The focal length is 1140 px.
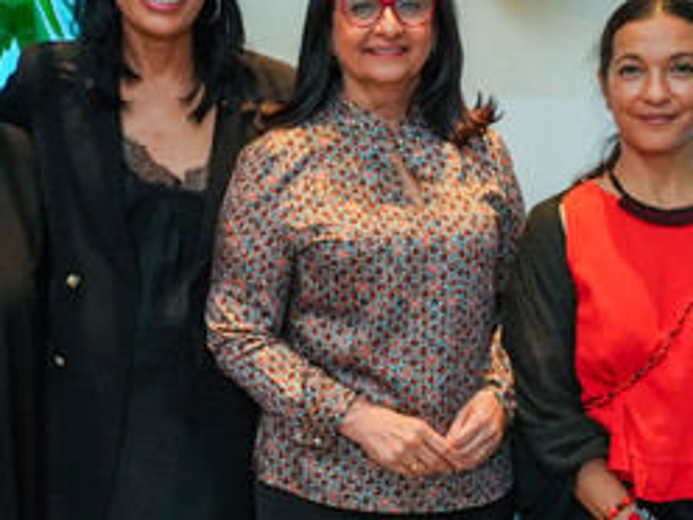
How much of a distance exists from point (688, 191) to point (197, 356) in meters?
0.77

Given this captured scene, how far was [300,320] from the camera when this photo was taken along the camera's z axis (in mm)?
1635

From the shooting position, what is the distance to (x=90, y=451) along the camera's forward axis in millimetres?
1665

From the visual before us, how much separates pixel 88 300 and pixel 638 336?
2.59 feet

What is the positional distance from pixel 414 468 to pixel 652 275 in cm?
44

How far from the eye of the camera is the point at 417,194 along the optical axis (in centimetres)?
164

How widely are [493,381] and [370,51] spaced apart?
51 centimetres

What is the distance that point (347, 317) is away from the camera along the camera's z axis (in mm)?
1612

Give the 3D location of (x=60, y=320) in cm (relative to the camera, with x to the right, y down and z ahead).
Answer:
(-41, 9, 166)

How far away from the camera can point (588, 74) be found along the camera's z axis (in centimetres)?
257

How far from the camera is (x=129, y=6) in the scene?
5.54 ft

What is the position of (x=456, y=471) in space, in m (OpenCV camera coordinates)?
(0.16, 0.30, 1.61)

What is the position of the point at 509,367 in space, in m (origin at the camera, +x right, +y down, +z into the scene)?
(0.24, 0.16, 1.68)

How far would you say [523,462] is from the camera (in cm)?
169

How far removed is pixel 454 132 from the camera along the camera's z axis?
1694 millimetres

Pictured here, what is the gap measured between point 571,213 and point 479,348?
0.24 metres

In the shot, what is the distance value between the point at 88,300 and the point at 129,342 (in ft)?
0.28

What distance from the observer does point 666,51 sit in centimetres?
159
